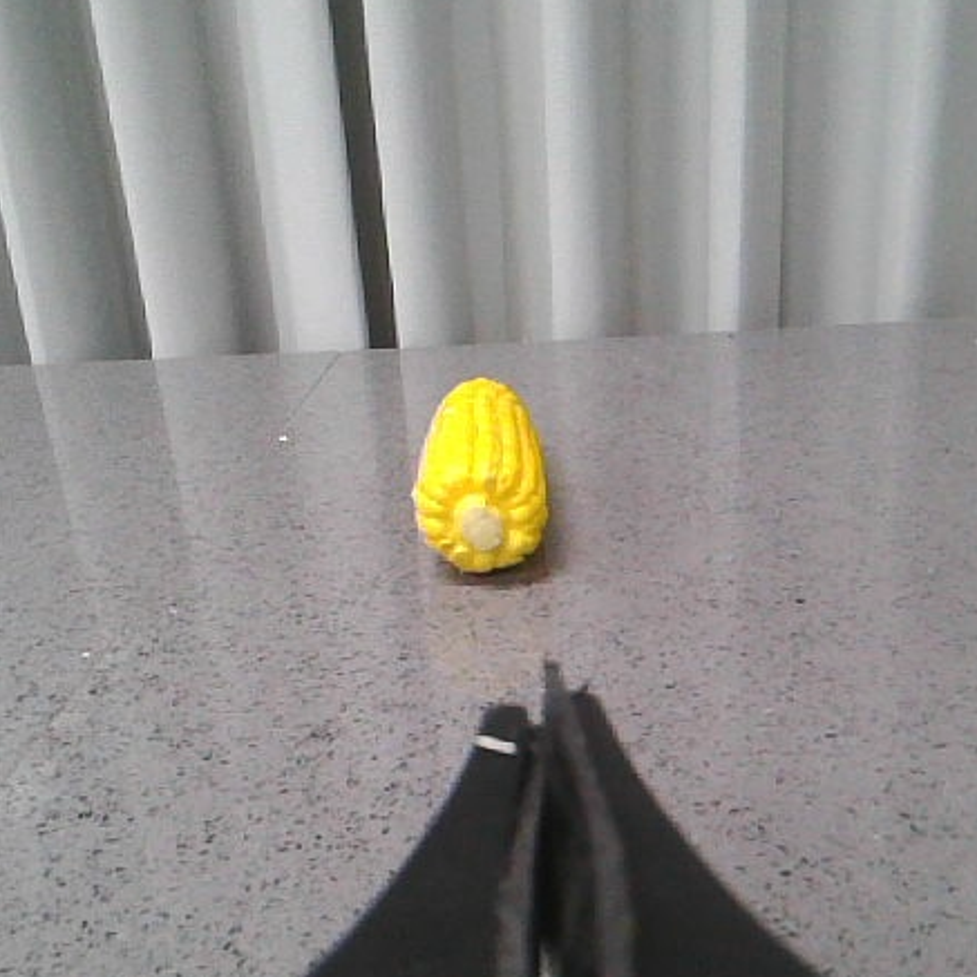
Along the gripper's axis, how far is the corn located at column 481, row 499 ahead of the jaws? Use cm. 26.4 centimetres
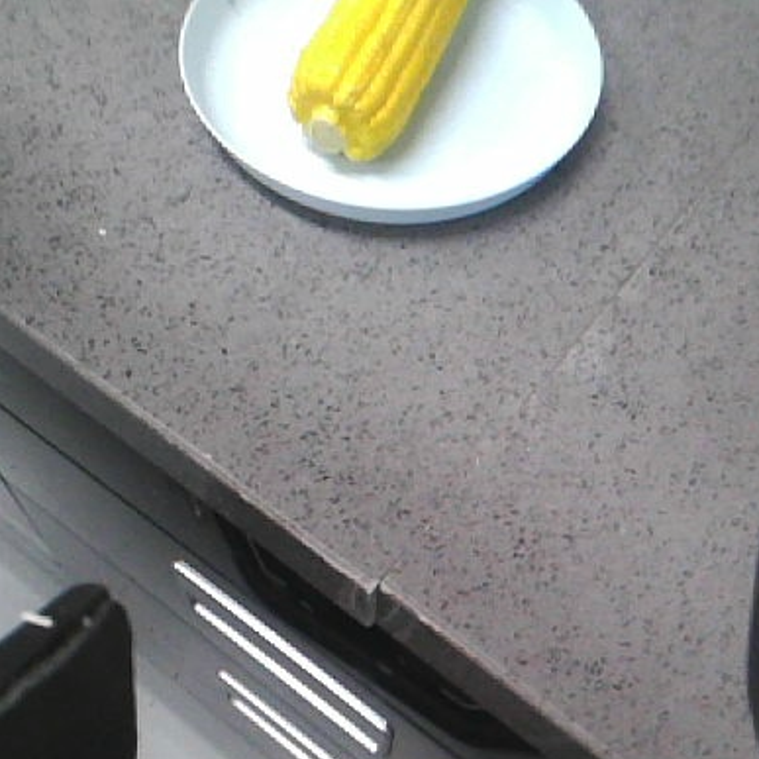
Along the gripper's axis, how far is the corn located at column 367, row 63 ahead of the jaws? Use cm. 29.9 centimetres
